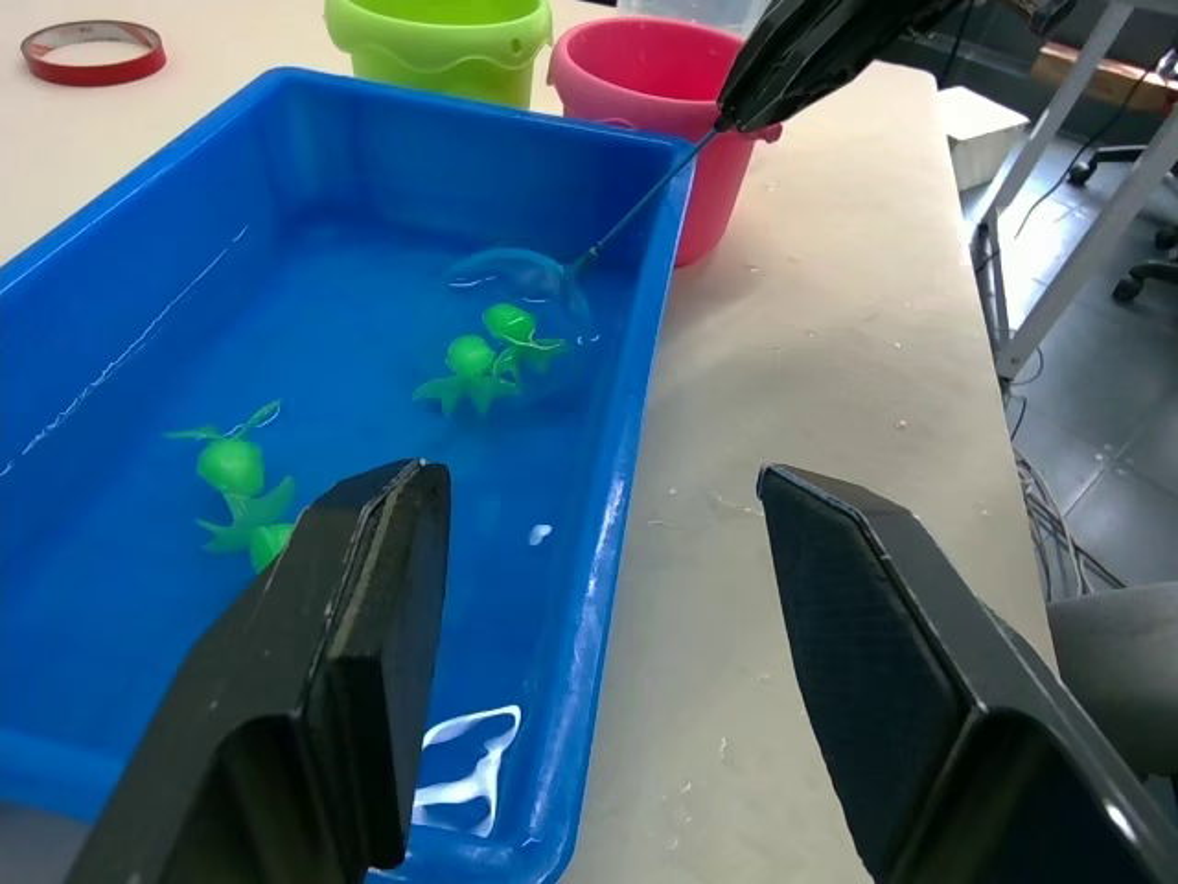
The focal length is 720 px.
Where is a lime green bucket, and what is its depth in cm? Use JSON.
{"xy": [497, 50], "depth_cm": 32.3}
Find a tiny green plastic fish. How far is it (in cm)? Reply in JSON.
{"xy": [472, 382], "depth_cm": 24.9}
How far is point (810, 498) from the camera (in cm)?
8.2
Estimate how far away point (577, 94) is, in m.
0.296
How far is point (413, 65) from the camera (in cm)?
31.8
